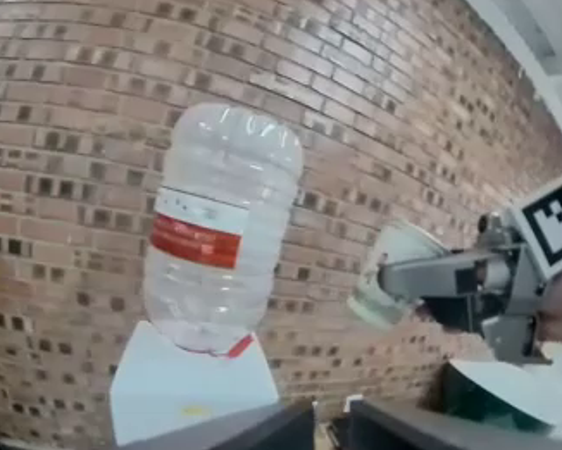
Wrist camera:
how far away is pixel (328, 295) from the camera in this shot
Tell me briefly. The depth at pixel (328, 295) is 90.8 centimetres.
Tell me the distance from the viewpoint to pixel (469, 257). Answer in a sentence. In this image, the depth of pixel (469, 257) is roughly 17.0 centimetres.
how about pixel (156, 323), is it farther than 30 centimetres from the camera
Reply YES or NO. YES
